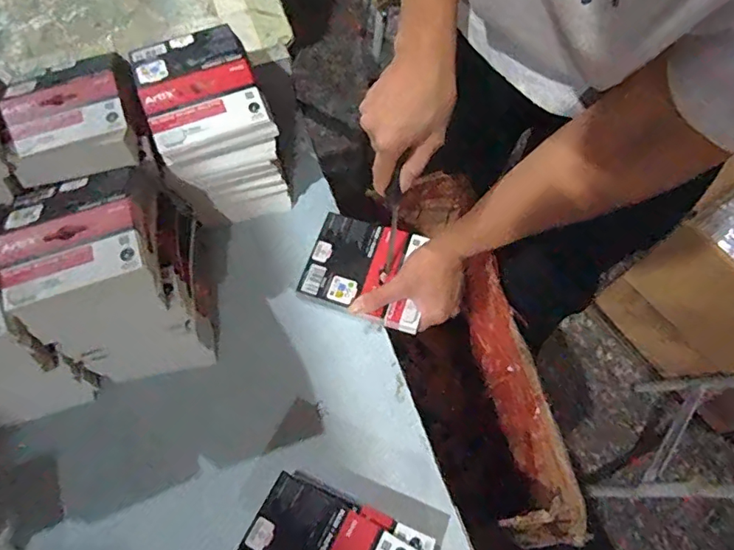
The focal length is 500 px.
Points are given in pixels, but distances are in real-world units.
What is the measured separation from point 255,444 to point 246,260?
18.8 cm

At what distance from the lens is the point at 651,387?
3.453 feet

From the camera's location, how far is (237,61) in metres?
0.47

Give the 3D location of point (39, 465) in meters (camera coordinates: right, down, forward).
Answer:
(-0.292, 0.170, 0.454)

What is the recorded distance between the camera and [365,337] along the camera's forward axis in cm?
51.6

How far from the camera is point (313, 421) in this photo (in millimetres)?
484

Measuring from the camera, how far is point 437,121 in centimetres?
40.3

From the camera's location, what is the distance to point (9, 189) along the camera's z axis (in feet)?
1.41

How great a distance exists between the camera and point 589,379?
1127 mm

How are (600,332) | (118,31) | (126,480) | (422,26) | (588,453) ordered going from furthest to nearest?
(600,332), (588,453), (118,31), (126,480), (422,26)

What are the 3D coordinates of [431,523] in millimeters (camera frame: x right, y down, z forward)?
(56, 218, 441)

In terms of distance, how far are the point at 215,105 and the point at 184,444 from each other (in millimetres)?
311

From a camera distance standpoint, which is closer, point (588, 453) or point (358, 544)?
point (358, 544)

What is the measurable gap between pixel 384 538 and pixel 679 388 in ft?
2.86

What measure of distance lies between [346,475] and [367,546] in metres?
0.08

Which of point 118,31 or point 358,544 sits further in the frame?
point 118,31

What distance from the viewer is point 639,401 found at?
105.5cm

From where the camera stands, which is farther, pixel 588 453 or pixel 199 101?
pixel 588 453

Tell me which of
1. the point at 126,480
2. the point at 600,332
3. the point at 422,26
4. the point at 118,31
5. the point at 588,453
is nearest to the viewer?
the point at 422,26

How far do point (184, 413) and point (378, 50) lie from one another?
83.3 centimetres

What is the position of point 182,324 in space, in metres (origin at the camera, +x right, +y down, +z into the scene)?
(-0.163, 0.044, 0.449)

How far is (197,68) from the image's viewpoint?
18.24 inches

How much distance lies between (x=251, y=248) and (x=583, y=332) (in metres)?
0.90
